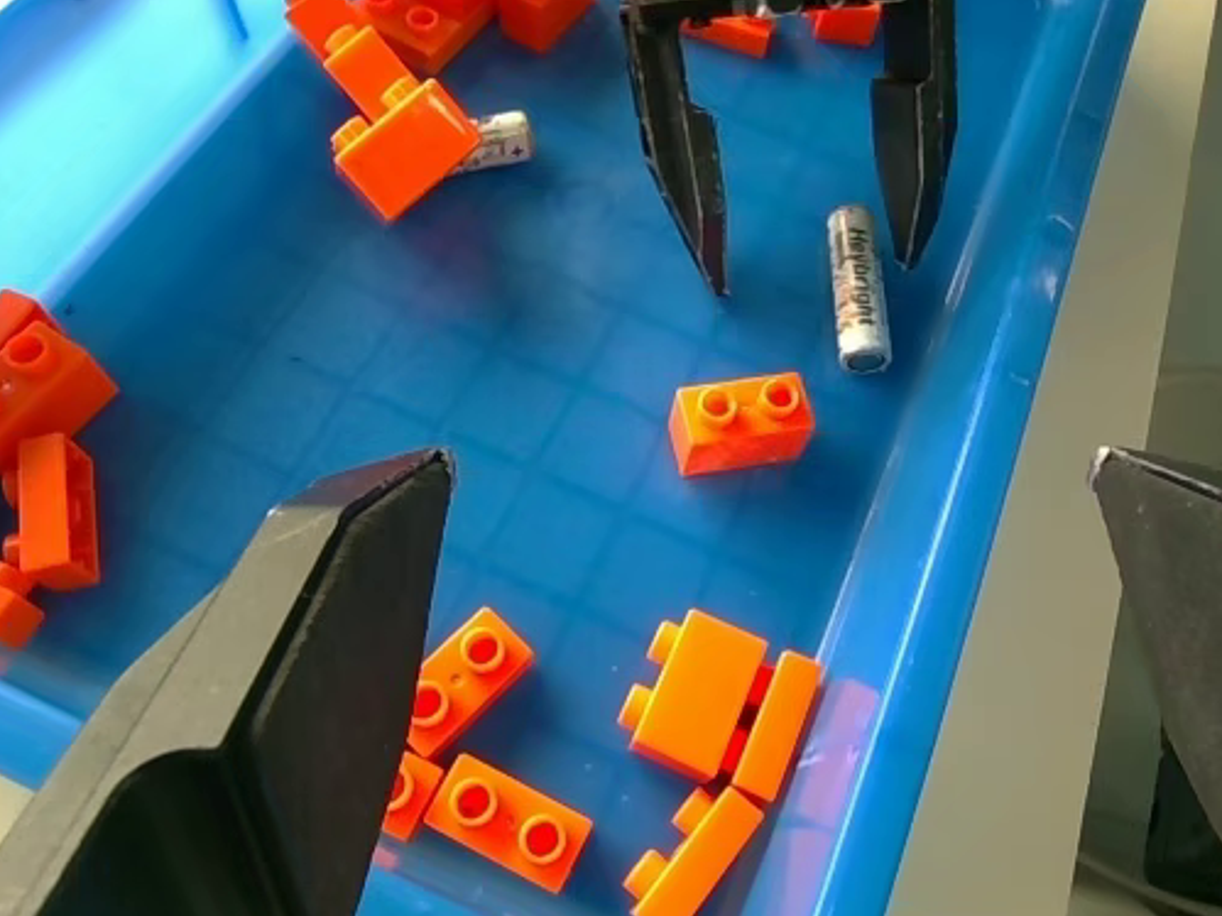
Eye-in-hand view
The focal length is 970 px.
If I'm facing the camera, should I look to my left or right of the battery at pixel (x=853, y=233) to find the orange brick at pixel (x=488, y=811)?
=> Right.
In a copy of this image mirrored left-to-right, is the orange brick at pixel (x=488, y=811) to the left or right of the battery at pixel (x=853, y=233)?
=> Right.
